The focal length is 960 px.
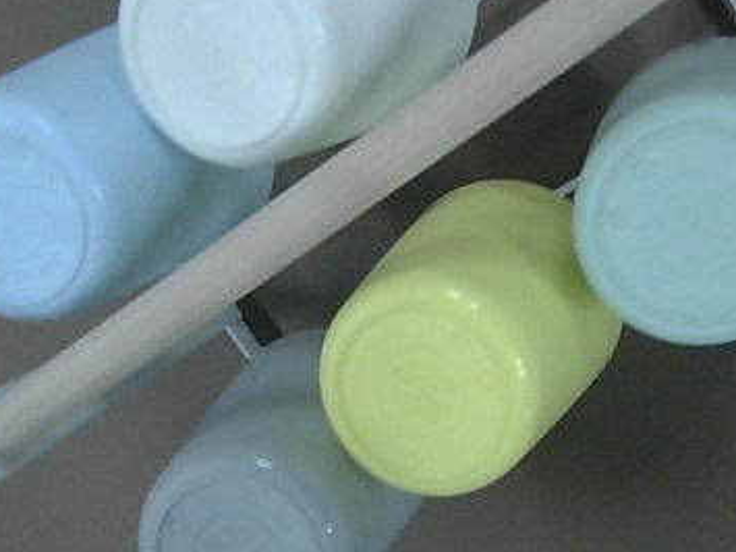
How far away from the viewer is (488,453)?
0.758 feet

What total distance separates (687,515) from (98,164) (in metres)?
0.27

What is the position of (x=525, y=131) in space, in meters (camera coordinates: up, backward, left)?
(0.056, -0.368, -0.061)

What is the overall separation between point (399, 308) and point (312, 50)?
2.47 inches

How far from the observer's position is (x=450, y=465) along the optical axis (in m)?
0.23

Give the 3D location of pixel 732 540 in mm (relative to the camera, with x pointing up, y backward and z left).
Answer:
(-108, -378, -148)

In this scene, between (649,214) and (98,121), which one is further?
(98,121)

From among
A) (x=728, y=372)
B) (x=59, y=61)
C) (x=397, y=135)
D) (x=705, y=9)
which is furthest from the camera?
(x=728, y=372)

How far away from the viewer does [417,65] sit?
25.5 cm

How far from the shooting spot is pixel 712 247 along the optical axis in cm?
21.5

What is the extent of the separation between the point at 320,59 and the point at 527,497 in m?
0.23

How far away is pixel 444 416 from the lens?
233 mm

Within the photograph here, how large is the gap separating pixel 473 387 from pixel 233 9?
0.338ft

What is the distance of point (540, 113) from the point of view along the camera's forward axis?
0.36 m

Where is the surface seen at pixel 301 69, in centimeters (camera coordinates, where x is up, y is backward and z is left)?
(4.7, -22.3, 1.5)

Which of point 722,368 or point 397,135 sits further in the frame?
point 722,368

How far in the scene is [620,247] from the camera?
0.727 feet

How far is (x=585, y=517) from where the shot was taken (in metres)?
0.39

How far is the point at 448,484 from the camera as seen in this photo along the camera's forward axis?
0.774 ft

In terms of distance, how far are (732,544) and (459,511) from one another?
11.3cm

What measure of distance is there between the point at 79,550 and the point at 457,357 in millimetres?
280

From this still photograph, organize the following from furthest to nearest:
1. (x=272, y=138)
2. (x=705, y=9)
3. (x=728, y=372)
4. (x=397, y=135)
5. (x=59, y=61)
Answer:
1. (x=728, y=372)
2. (x=705, y=9)
3. (x=59, y=61)
4. (x=272, y=138)
5. (x=397, y=135)

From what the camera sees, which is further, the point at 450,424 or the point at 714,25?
the point at 714,25
